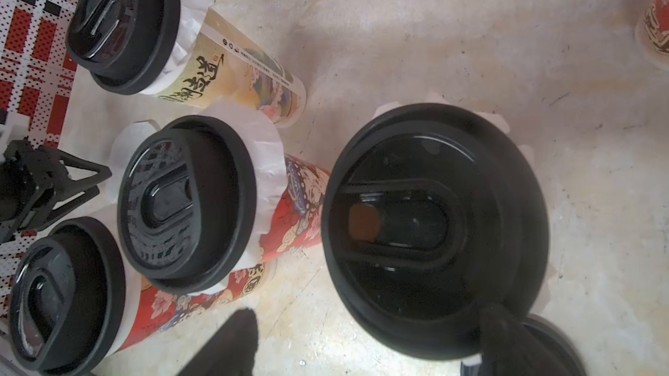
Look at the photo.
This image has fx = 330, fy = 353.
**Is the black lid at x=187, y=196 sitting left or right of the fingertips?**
left

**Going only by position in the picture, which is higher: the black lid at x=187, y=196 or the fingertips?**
the black lid at x=187, y=196

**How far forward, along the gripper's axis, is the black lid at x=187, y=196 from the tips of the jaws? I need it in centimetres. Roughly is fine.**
8

